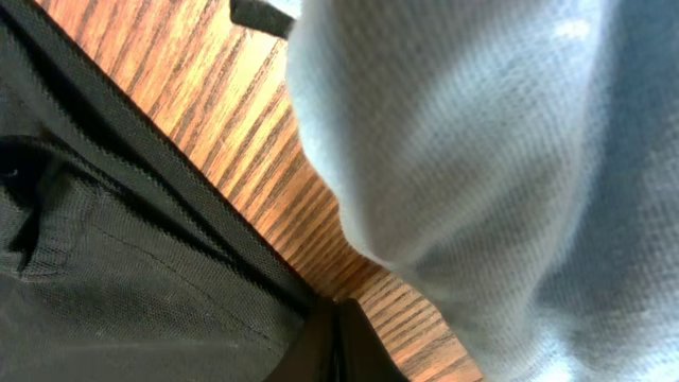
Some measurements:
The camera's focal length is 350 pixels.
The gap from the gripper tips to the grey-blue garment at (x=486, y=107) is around seven centimetres.
